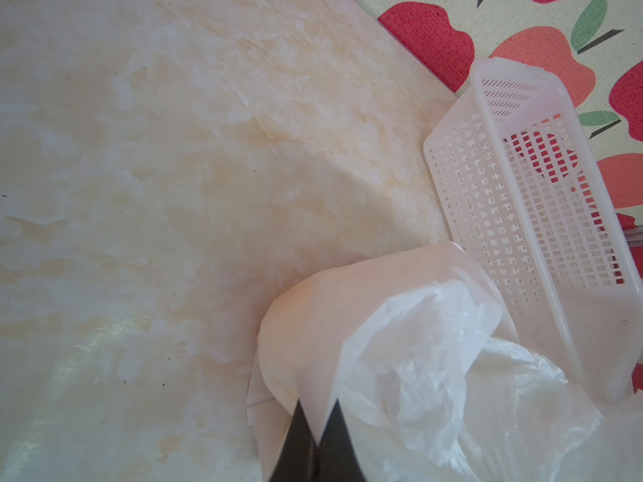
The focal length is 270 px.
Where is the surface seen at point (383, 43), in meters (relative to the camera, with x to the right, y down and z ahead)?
(0.090, -0.267, 0.387)

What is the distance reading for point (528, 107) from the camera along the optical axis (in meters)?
0.417

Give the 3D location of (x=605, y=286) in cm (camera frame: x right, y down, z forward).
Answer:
(42.1, 6.2, 40.7)

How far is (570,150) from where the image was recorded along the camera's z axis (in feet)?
1.349

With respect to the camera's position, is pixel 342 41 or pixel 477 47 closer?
pixel 342 41

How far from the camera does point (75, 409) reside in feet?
0.528

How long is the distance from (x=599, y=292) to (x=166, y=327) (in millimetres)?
570

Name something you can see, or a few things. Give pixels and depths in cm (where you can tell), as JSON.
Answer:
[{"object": "plastic bag", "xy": [396, 354]}, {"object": "white perforated basket", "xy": [480, 200], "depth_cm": 30.4}]

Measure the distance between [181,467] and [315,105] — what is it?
12.58 inches

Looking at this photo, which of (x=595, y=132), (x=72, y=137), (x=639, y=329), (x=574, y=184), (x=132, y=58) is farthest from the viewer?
(x=595, y=132)

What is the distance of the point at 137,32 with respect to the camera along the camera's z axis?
222 mm

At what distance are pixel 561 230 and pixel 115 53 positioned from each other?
0.597 m

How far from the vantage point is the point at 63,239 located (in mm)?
173

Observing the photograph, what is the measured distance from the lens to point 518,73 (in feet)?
1.104

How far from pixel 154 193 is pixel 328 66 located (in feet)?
0.801

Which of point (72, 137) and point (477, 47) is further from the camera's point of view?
point (477, 47)

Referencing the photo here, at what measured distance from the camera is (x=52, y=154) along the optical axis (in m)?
0.179

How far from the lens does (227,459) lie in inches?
7.63
